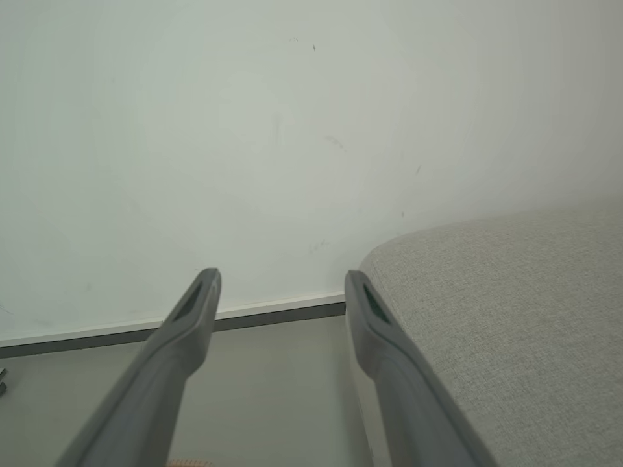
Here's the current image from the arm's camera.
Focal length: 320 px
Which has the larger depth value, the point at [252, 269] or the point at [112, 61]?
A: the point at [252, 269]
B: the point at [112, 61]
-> A
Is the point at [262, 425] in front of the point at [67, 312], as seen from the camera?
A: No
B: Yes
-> B
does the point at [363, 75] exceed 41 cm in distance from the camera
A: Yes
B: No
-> A
